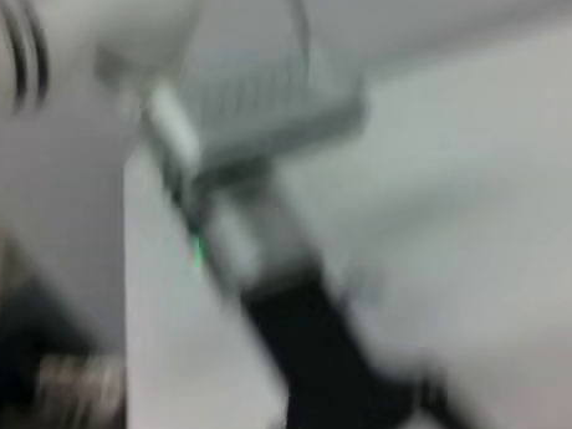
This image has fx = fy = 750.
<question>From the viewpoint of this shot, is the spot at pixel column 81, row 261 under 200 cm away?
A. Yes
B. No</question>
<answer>A.</answer>
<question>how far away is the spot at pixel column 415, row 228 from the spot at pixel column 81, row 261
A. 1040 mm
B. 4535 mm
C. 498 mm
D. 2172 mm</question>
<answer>C.</answer>
